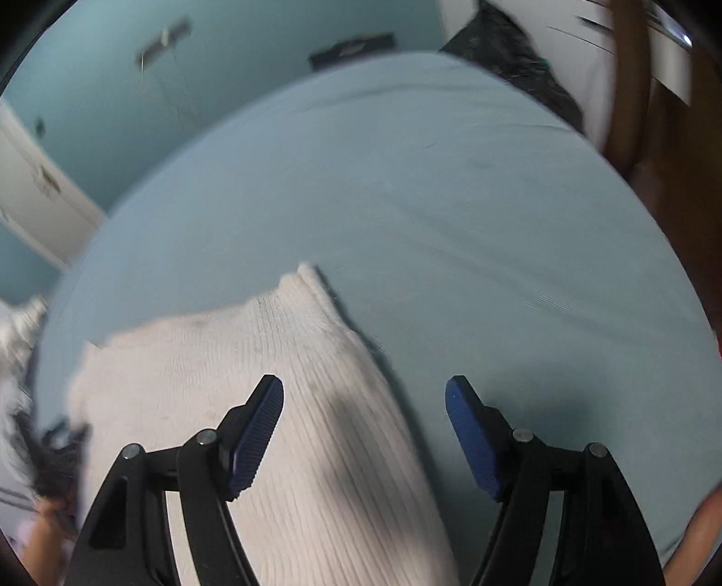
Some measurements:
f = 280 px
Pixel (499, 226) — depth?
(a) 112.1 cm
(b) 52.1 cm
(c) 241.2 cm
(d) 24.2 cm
(d) 24.2 cm
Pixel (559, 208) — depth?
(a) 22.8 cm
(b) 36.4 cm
(a) 22.8 cm
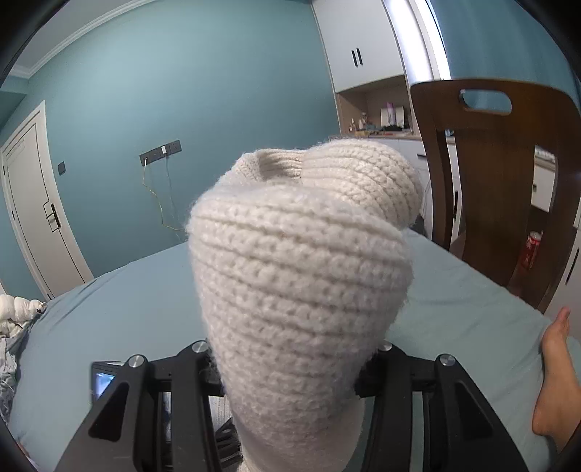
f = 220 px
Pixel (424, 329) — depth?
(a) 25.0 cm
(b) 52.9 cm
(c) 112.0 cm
(a) 25.0 cm
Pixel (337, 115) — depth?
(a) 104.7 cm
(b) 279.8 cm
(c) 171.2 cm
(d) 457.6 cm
(c) 171.2 cm
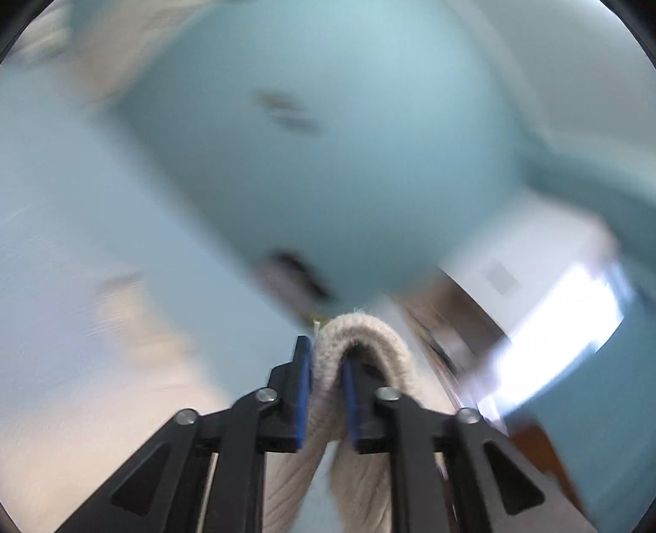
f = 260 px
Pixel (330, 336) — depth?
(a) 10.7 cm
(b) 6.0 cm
(a) 10.7 cm
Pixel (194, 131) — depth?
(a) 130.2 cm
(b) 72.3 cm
(a) 130.2 cm
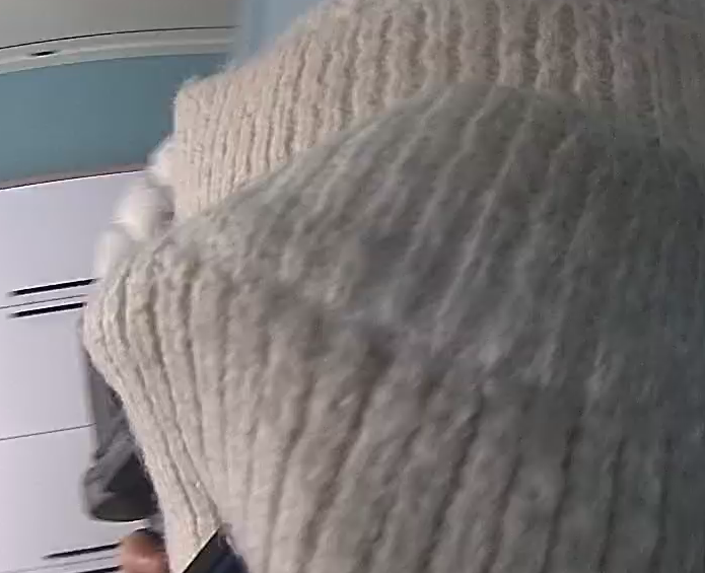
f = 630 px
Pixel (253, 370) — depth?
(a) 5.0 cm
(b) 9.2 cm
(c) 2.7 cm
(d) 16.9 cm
(b) 9.2 cm
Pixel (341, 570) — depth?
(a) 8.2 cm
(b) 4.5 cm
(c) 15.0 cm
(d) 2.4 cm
(a) 8.2 cm
